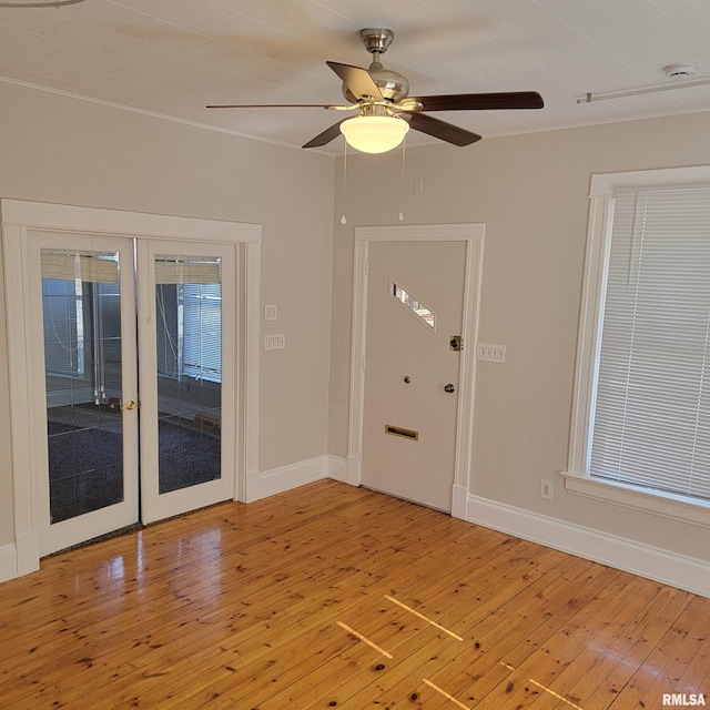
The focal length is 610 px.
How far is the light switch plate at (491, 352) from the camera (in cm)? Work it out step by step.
Opposite edges: (476, 352), (505, 354)
Actual size ≈ 20.6 cm
Size in the image = sqrt((505 - 476)^2 + (354 - 352)^2) = 29 px
Depth = focal length * actual size / size in the image = 610 * 20.6 / 29 = 433.3 cm
